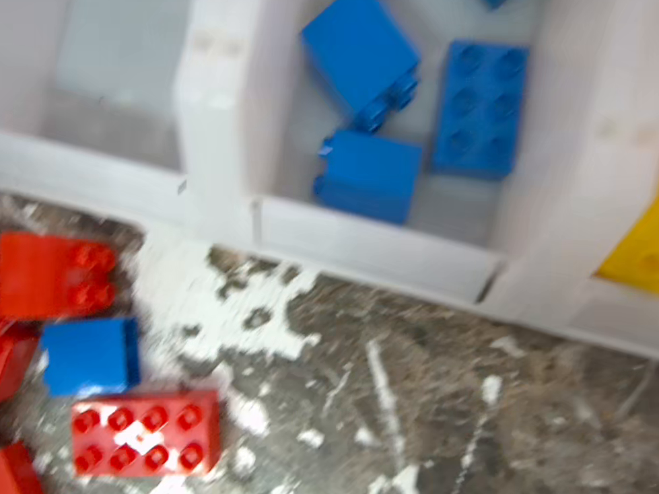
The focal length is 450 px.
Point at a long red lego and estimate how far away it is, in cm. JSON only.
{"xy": [150, 435], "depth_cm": 20.3}
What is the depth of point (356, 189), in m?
0.192
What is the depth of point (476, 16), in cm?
20.3
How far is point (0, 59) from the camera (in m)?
0.187
